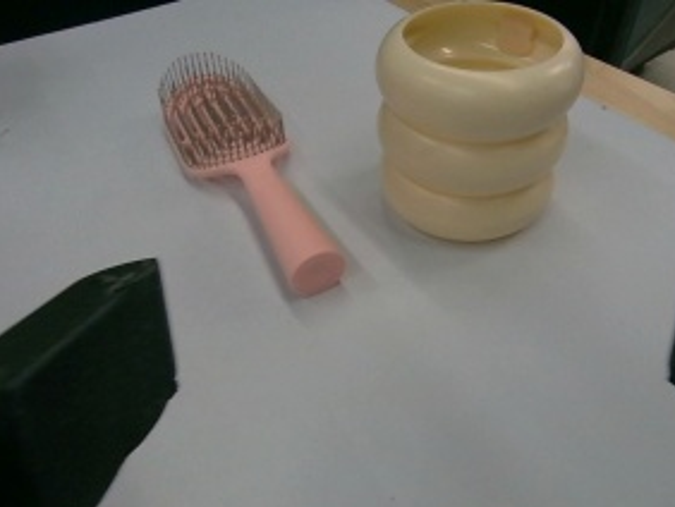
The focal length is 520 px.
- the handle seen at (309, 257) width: 25 millimeters
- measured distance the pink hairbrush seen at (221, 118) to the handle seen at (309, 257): 161 millimeters
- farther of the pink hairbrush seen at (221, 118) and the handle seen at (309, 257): the pink hairbrush
